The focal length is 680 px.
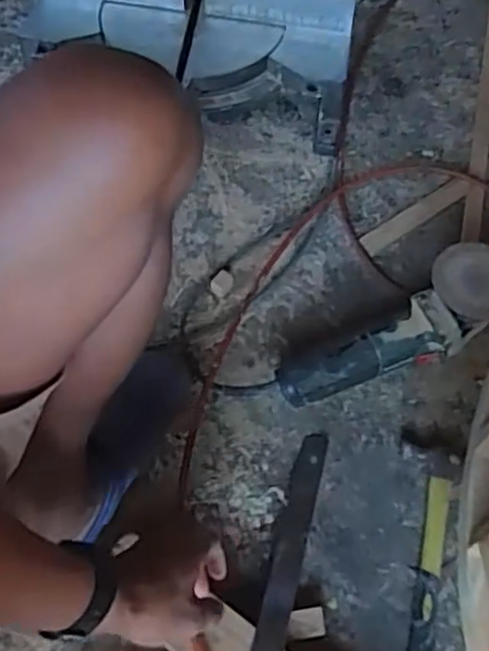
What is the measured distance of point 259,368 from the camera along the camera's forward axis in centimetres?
79.9

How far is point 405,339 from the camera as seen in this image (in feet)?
2.462

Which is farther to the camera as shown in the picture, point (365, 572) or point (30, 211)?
point (365, 572)

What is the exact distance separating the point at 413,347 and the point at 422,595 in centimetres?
24.3

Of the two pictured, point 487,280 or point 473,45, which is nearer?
point 487,280

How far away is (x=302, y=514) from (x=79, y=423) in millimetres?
299

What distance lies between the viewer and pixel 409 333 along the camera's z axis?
0.752 meters

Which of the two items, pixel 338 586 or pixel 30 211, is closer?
pixel 30 211

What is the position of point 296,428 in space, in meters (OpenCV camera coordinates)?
(0.059, 0.109, 0.768)

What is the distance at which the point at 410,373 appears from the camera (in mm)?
798

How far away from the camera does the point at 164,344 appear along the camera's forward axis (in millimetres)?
805

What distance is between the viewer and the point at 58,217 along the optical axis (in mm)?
351

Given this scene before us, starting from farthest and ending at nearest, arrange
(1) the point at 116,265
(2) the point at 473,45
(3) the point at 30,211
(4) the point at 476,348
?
1. (2) the point at 473,45
2. (4) the point at 476,348
3. (1) the point at 116,265
4. (3) the point at 30,211

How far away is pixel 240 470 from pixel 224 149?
435mm

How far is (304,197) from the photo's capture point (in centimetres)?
89.9

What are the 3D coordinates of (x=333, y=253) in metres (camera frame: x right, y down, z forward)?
(0.114, -0.094, 0.865)

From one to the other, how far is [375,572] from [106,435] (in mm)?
300

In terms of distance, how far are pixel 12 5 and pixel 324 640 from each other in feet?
3.150

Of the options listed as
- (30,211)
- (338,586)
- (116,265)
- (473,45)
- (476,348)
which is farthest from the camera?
(473,45)

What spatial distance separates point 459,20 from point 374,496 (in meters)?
0.771

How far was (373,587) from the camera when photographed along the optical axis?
0.707 metres

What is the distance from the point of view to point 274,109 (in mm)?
960

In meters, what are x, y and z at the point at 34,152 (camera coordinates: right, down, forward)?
(-0.104, -0.088, 0.338)
